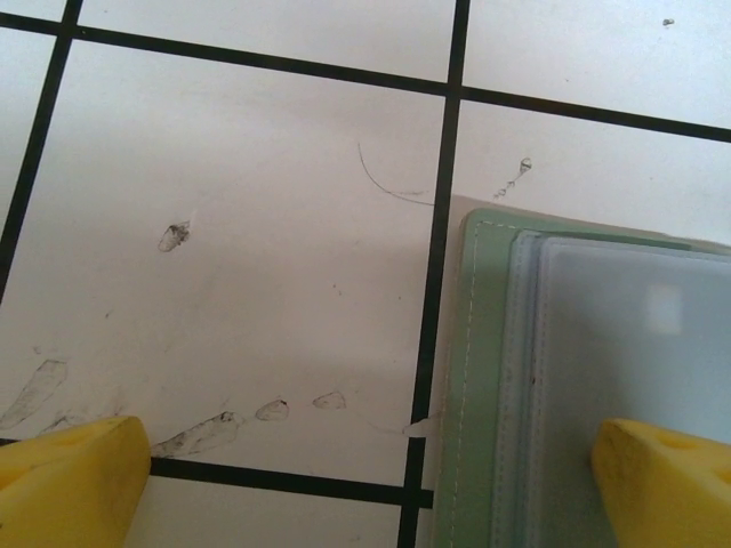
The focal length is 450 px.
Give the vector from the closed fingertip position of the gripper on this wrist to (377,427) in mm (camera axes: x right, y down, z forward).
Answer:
(2, 0, 9)

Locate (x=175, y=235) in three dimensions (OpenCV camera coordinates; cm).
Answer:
(-4.4, -1.0, 10.7)

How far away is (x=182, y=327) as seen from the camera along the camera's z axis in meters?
0.103

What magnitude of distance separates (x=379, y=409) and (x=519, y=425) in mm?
31

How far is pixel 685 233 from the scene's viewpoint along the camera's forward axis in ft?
0.377

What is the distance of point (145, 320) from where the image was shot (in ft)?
0.338

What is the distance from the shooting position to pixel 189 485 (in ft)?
0.321

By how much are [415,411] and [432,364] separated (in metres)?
0.011

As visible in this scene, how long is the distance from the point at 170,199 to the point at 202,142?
0.053 feet

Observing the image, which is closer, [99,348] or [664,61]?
[99,348]

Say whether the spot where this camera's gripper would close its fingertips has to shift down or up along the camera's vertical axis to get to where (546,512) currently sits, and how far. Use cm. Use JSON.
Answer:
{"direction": "down", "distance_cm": 1.7}

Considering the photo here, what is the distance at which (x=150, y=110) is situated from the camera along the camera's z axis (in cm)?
11.1

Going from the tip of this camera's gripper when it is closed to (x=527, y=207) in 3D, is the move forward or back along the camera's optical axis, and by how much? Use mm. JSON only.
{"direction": "forward", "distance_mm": 20}

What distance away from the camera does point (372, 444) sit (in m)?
0.102

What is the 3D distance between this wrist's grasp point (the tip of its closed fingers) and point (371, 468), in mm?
11

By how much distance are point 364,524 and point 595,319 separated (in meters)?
0.070

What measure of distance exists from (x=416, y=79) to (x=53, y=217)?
0.313ft

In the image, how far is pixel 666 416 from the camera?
0.101m

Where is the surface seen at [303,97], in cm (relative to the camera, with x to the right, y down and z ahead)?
(-1.5, -4.5, 11.4)

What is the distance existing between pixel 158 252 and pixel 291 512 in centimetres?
6.6

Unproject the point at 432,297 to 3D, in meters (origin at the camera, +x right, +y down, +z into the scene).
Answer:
(0.016, 0.005, 0.108)

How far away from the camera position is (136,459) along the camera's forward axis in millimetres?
90

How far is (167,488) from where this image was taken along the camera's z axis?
0.320 ft
